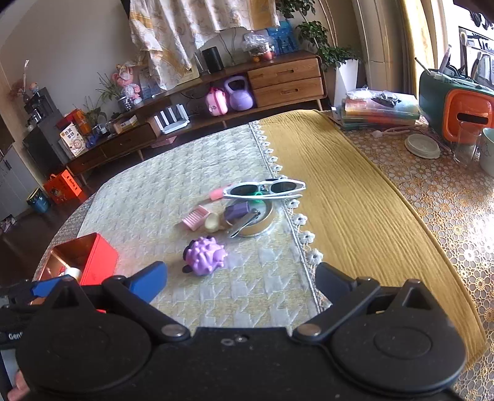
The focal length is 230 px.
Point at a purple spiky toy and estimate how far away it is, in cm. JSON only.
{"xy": [205, 255], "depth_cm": 27.9}
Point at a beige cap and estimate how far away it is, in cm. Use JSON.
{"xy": [213, 223], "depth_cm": 34.5}
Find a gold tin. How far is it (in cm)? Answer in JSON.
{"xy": [262, 221], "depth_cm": 31.9}
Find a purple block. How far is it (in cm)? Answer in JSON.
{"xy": [237, 210], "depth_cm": 32.6}
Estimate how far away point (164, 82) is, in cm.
156.8
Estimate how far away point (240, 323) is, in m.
0.243
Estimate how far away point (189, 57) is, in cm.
143.7
